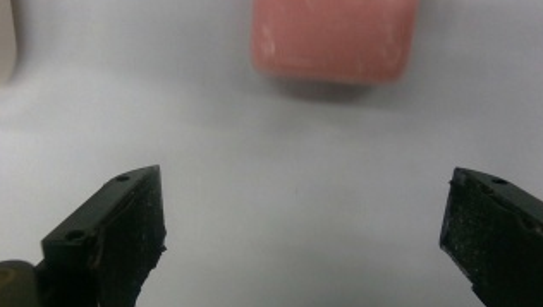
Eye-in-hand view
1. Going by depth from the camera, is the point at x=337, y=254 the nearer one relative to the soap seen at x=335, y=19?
No.
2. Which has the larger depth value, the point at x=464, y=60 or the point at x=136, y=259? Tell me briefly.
The more distant is the point at x=464, y=60.
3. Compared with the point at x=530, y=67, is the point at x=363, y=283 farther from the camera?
Yes.
